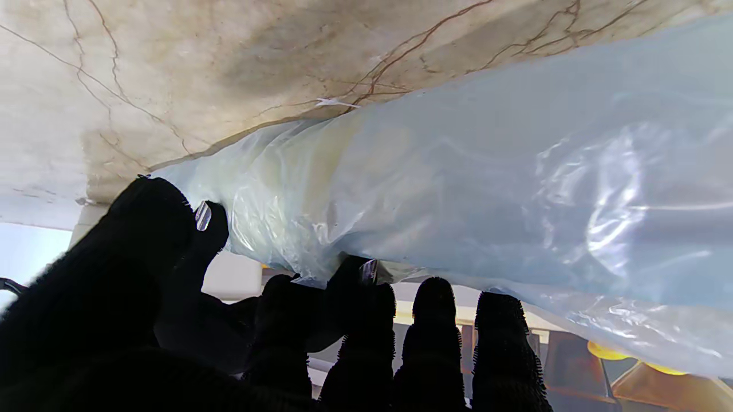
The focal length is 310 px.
### Tell me how far into the scene pixel (335,56) sits, measured from the camera. In millimeters, please.
128 mm

### what is distance between pixel (601,203) and pixel (350,28)
In millimeters, please.
99 mm

### So how far away from us is pixel (73,62) in this picture? In millimeters, please.
139 mm

### Distance of pixel (601,203) from the lens? In millimeters, please.
82 mm

### Tell me the distance from the viewpoint to pixel (141,115). In millimeters, please.
184 mm

### Where along the depth axis is pixel (350,28), counting from the camera? In millimeters, please.
114 mm

### Pixel (20,178) vs pixel (439,67): is the first one farther from the camera? Answer yes or no.
Yes

